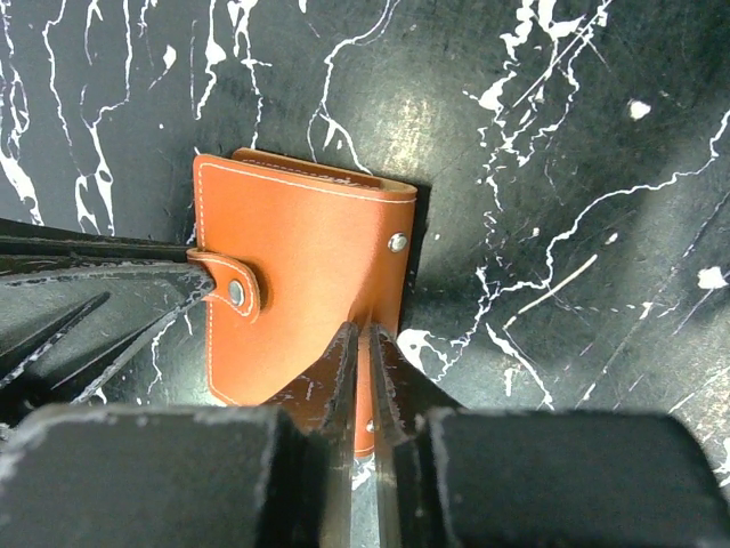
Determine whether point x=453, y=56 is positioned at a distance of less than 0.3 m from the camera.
yep
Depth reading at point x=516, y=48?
0.118 m
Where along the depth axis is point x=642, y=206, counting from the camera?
0.118 m
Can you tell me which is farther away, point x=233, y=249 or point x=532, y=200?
point x=233, y=249
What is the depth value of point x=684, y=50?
0.105 m
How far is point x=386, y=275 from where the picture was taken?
0.142 m
